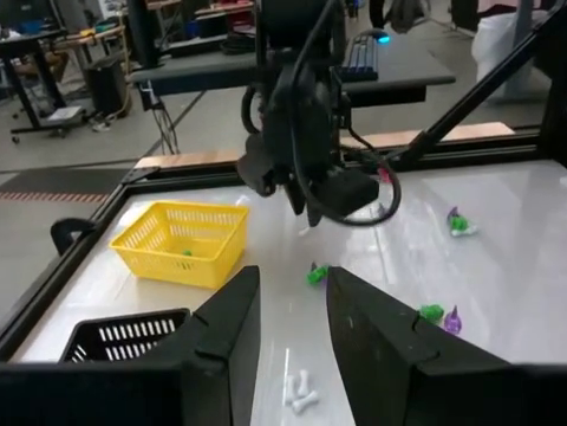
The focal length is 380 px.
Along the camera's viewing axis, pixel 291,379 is 13.5 in out.
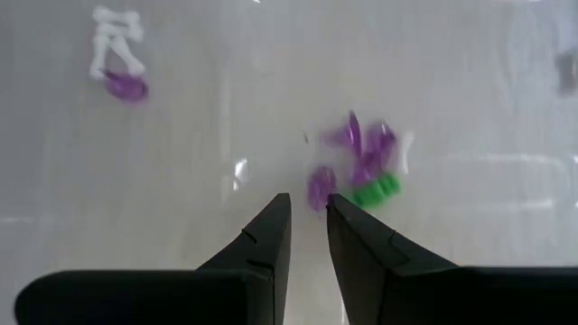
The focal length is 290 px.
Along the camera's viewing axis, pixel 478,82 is 6.8 in out.
